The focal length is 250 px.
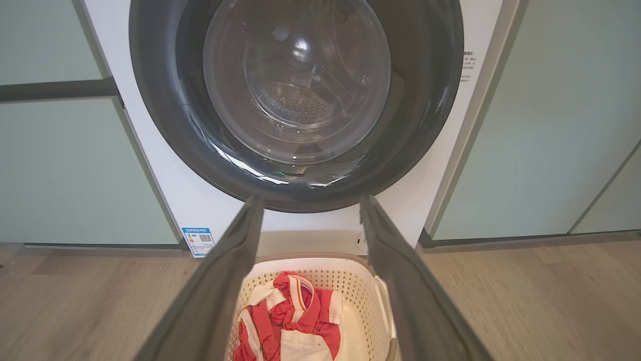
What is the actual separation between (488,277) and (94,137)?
3.160 feet

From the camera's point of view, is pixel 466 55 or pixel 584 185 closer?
pixel 466 55

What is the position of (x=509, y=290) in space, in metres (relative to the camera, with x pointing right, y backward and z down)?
(0.497, -0.626, 0.306)

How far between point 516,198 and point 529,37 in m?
0.370

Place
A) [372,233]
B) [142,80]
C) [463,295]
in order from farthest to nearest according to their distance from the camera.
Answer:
1. [463,295]
2. [142,80]
3. [372,233]

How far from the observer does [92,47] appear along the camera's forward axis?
1.177 ft

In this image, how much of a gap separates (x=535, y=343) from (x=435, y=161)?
1.547ft

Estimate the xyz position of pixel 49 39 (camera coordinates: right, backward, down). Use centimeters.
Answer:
(-40.5, -34.7, -20.1)

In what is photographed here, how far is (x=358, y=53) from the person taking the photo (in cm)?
38.3

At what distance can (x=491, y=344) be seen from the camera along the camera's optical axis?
0.524m

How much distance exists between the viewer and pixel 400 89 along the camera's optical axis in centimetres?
38.8

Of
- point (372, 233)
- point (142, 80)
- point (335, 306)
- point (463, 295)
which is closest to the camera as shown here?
point (372, 233)

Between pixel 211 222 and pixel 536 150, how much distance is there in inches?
28.64

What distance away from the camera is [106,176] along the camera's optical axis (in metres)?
0.503

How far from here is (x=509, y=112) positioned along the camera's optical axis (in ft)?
1.455

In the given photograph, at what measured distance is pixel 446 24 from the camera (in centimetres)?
32.1

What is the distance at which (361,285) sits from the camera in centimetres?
53.3

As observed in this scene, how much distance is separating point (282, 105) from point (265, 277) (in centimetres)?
36.6

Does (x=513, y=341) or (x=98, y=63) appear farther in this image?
(x=513, y=341)

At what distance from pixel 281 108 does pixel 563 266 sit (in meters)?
0.897

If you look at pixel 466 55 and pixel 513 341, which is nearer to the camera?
pixel 466 55

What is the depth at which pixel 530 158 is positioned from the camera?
0.509 m

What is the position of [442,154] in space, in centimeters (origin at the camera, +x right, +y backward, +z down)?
(24.4, -48.8, -3.6)
